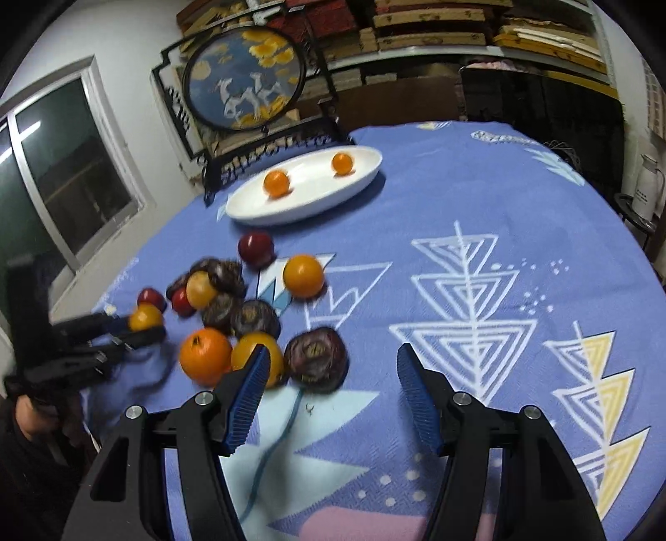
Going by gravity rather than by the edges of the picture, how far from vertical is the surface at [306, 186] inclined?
approximately 87 degrees
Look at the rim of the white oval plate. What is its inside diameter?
approximately 25cm
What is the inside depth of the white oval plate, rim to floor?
approximately 3cm
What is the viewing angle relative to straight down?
approximately 52 degrees
